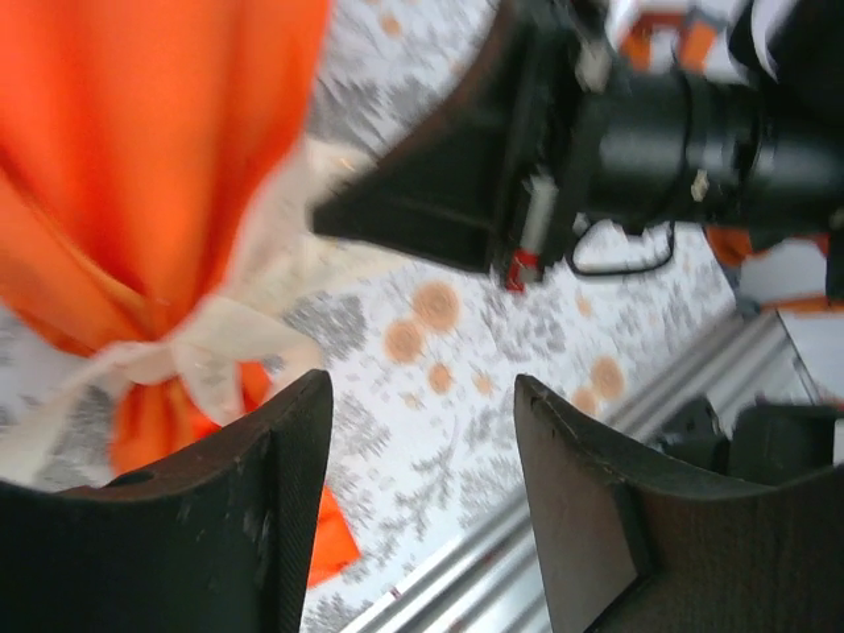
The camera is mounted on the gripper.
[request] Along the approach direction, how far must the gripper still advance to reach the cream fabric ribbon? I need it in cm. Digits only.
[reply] 9.7
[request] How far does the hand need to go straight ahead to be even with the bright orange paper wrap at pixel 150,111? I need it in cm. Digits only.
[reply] 17.7
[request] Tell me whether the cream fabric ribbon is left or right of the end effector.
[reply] left
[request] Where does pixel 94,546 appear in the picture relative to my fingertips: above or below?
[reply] below
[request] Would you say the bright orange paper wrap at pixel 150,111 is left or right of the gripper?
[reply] left
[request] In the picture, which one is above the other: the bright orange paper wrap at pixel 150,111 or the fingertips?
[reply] the bright orange paper wrap at pixel 150,111
